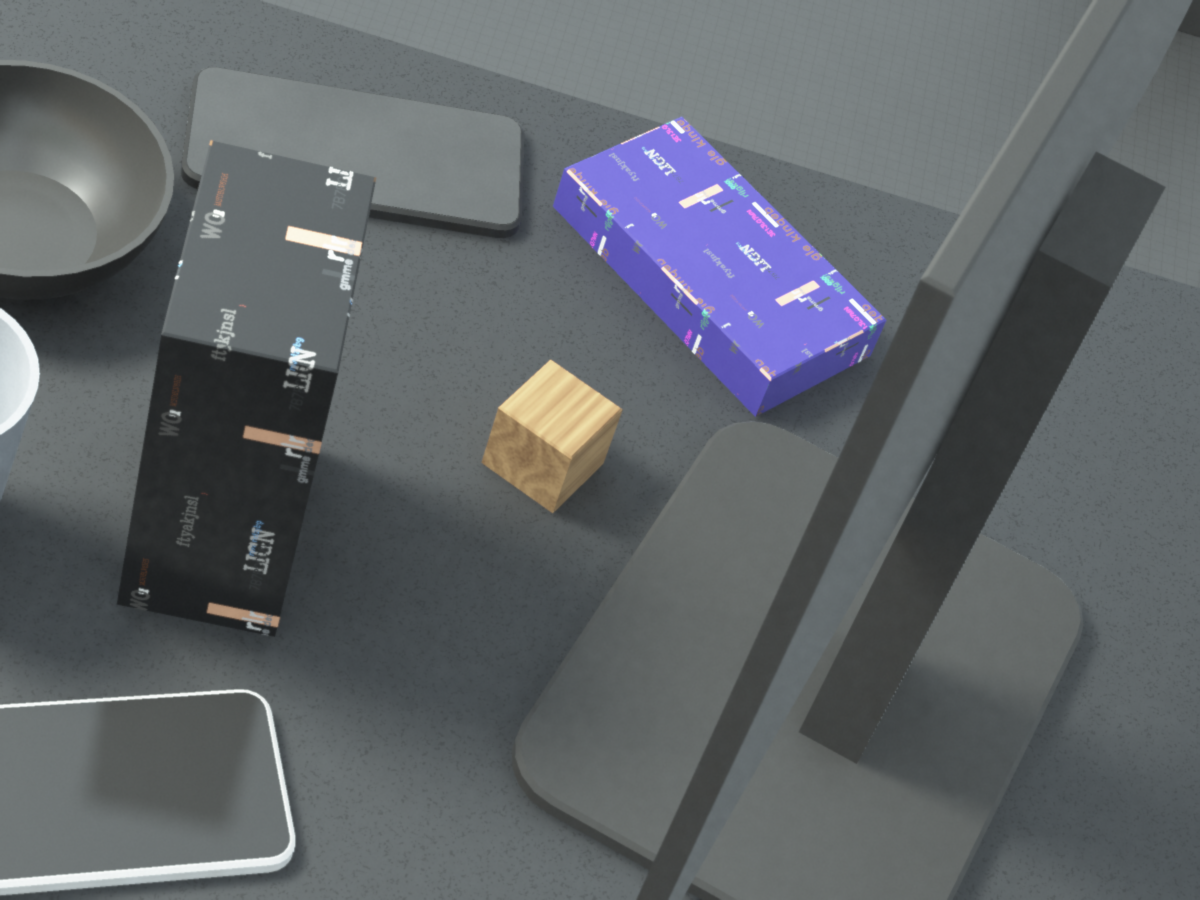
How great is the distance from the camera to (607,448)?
1.152 meters

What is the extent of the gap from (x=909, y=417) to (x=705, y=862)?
399mm

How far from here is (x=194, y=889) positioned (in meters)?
0.997

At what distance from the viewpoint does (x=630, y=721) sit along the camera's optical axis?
3.516 feet

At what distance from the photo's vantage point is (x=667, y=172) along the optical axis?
1.242m

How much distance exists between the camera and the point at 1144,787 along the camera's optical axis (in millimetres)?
1120

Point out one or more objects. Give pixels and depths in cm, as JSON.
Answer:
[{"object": "phone", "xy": [370, 137], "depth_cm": 123.9}, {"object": "monitor", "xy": [750, 507], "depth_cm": 115.2}]

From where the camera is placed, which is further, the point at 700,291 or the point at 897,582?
the point at 700,291

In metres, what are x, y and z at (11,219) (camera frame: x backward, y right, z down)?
(-1.168, -0.240, -0.094)

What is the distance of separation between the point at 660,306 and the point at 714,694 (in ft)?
0.660

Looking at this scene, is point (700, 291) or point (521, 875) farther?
point (700, 291)

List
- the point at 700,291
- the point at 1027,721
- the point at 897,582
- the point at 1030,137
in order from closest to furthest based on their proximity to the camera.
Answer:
the point at 1030,137
the point at 897,582
the point at 1027,721
the point at 700,291

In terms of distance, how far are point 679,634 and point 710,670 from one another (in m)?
0.019

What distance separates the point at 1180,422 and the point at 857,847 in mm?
297

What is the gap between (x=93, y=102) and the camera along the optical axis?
1.181m

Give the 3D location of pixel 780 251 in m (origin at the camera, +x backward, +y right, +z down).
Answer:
(-1.227, 0.077, -0.085)

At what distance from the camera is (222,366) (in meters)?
0.959

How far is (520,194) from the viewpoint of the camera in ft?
4.063
